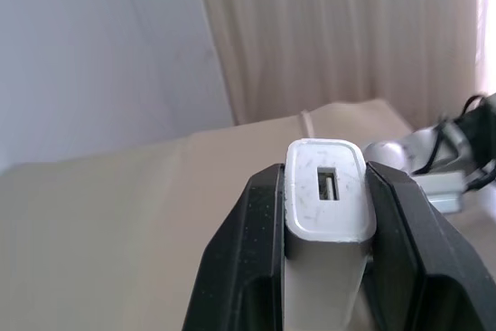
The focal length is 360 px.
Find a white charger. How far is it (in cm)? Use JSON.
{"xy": [331, 223], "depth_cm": 8.2}
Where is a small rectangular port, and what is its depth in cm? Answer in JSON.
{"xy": [327, 174], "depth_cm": 9.8}
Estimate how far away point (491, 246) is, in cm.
31.3
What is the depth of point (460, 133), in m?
0.348
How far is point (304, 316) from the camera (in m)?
0.099
